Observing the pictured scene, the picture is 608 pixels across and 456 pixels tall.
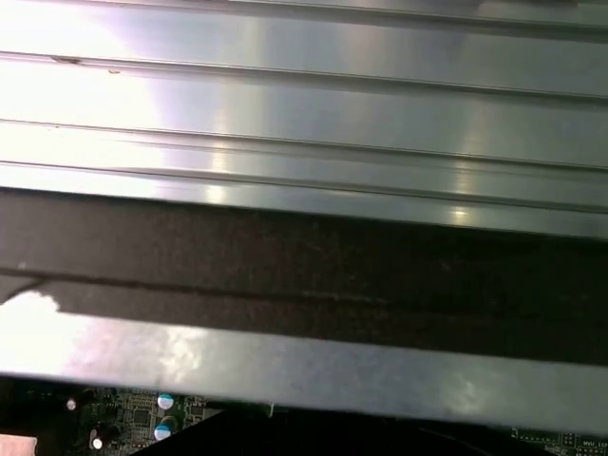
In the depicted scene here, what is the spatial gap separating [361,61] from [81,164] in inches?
6.82

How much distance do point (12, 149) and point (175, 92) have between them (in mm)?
102

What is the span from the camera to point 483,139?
0.693ft

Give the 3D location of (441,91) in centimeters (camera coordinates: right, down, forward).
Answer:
(7.8, -8.0, 21.2)

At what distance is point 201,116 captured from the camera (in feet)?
0.712

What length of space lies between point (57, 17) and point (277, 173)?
0.157 metres

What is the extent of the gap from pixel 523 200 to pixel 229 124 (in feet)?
0.563

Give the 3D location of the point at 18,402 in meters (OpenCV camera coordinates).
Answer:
(-0.134, 0.079, 0.174)

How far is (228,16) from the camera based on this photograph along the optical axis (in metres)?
0.212

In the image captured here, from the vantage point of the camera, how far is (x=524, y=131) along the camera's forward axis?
209 millimetres

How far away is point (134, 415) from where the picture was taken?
18.3 cm

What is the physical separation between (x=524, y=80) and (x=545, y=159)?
46mm

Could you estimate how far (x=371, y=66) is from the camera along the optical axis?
212mm

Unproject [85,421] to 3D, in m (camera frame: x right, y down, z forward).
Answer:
(-0.108, 0.093, 0.184)

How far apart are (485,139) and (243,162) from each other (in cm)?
13.9

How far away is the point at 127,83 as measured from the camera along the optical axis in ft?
0.712

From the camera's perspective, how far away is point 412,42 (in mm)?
211

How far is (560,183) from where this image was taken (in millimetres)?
206
